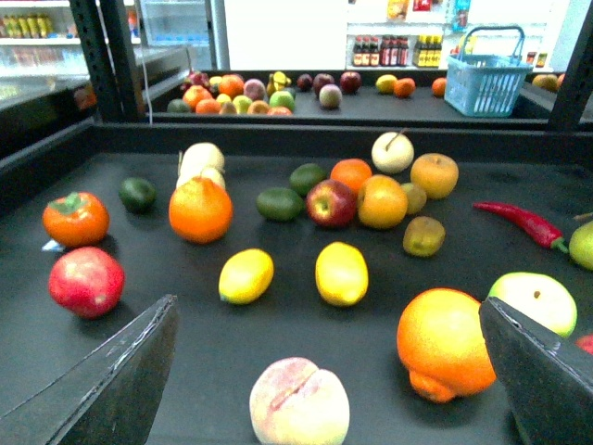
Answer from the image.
**Question:** Would the gripper have to move left or right to meet the knobby orange?
**Answer:** right

**Question:** Please estimate how far the peach lies ahead of the gripper tips along its pointing axis. Give it in mm.
**Answer:** 97 mm

**Question:** Give the up/down error between the gripper's forward axis and the peach, measured in the wrist camera view. Give it in mm.
**Answer:** 184 mm down

**Question:** How far must the jaws travel forward to reach the level of the knobby orange (mm)?
**Answer:** 150 mm

**Question:** How much lateral travel brings the tool tip in line with the peach (mm)?
**Answer:** 6 mm to the left

